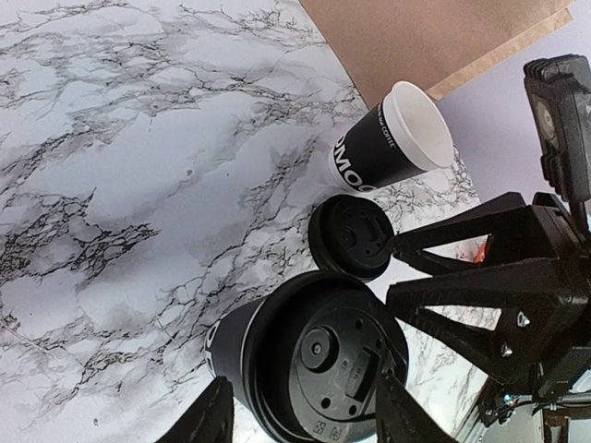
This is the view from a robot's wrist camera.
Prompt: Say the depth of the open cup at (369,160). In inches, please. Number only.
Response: 10.9

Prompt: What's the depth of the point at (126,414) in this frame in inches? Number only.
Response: 6.4

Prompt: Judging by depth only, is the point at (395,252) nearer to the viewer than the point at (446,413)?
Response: Yes.

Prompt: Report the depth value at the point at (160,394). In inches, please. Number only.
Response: 7.0

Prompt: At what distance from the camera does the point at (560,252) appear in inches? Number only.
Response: 4.0

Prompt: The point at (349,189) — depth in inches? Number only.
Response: 12.8

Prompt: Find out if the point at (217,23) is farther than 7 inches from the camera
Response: Yes.

